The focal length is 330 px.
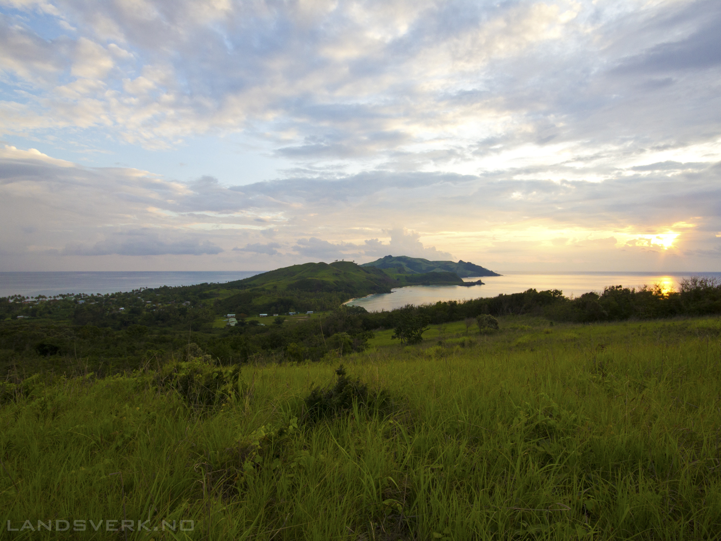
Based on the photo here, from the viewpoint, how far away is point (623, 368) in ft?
15.0

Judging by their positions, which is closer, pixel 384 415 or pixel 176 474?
pixel 176 474

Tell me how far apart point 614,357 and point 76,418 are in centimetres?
700

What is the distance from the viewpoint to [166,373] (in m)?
4.54

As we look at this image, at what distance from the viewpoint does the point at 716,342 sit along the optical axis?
213 inches

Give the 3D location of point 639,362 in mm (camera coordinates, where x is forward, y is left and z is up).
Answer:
(4699, -4044, -1355)

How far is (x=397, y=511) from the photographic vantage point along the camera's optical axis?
209 centimetres

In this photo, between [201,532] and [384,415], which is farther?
[384,415]

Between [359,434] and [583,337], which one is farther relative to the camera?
[583,337]

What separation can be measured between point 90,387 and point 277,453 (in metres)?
3.69

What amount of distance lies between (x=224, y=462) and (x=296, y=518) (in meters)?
0.81

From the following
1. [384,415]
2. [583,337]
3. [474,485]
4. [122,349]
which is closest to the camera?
[474,485]

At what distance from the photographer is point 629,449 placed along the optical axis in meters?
2.52

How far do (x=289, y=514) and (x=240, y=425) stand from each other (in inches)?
47.4

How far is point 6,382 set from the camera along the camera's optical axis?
440 centimetres

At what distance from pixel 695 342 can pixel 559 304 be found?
44.4 metres

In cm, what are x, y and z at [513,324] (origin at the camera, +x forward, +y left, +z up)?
(3887, -1823, -656)

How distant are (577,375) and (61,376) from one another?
7.66m

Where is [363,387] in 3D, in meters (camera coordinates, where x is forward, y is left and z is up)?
(3.65, -0.03, -1.32)

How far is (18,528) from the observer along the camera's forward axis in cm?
182

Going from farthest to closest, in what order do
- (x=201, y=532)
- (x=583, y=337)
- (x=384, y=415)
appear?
(x=583, y=337) → (x=384, y=415) → (x=201, y=532)

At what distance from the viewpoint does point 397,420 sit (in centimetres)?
319

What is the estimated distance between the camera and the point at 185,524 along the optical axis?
186cm
